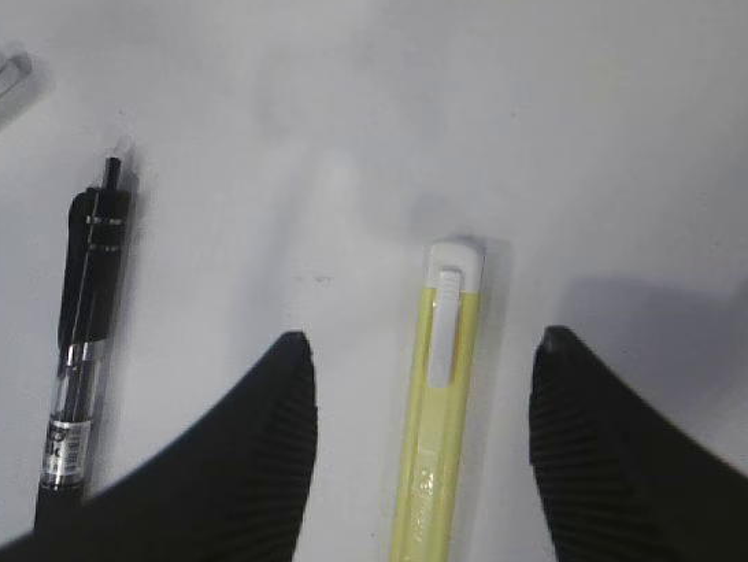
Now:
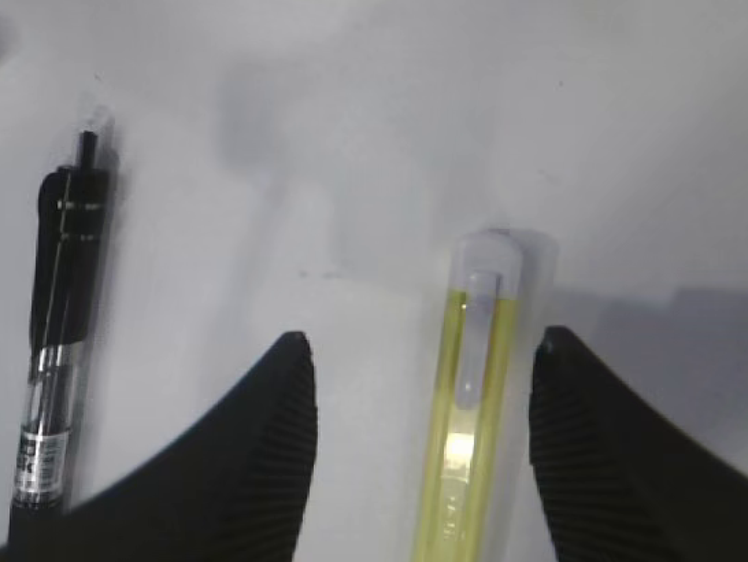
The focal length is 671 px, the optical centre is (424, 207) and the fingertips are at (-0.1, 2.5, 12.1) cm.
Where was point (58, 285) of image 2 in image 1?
[85, 290]
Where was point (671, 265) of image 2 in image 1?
[610, 261]
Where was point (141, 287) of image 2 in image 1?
[158, 291]
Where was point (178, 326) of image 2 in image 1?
[191, 325]
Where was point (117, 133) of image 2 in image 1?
[137, 160]
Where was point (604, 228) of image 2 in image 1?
[552, 232]
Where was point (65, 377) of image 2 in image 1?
[89, 371]
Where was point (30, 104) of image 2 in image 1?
[62, 136]
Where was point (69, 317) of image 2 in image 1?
[93, 319]
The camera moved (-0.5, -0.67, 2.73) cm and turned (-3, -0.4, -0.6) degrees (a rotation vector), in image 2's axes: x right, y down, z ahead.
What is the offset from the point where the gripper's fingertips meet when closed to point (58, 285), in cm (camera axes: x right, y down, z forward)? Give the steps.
Match in image 1: (85, 290)
Lens distortion: small
With the camera's turn undone = (85, 290) rotated by (3, 0.4, 0.6) degrees = (92, 251)
Disparity in x = 92 − 58 = 34 px
Pixels from centre = 92 − 424 = -332 px
Depth = (focal length × move right − pixels from centre × move ahead) ÷ disparity = (671 × (-0.5) − (-332) × 2.73) ÷ 34 = (-335.5 − (-906.36)) ÷ 34 = 570.86 ÷ 34 = 16.8 cm
Right of the camera = (x − centre x) × depth ÷ focal length = (58 − 424) × 16.8 ÷ 671 = -9.2 cm
Down from the camera = (y − centre y) × depth ÷ focal length = (285 − 207) × 16.8 ÷ 671 = 2.0 cm
Offset = (right, down, depth) − fingertips = (-9.2, 2.0, 16.8) − (-0.1, 2.5, 12.1) = (-9.1, -0.5, 4.7) cm
Would closing now pinch that exact spot? no
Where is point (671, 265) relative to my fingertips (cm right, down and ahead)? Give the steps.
Match in image 1: (610, 261)
Lens distortion: small
With the camera's turn undone = (610, 261) rotated by (3, 0.4, 0.6) degrees = (614, 228)
Disparity in x = 614 − 671 = -57 px
Pixels from centre = 614 − 424 = 190 px
Depth = (focal length × move right − pixels from centre × move ahead) ÷ disparity = (671 × (-0.5) − 190 × 2.73) ÷ (-57) = (-335.5 − 518.7) ÷ (-57) = -854.2 ÷ (-57) = 15.0 cm
Right of the camera = (x − centre x) × depth ÷ focal length = (671 − 424) × 15.0 ÷ 671 = 5.5 cm
Down from the camera = (y − centre y) × depth ÷ focal length = (265 − 207) × 15.0 ÷ 671 = 1.3 cm
Offset = (right, down, depth) − fingertips = (5.5, 1.3, 15.0) − (-0.1, 2.5, 12.1) = (5.6, -1.2, 2.9) cm
Would closing now pinch that exact spot? no
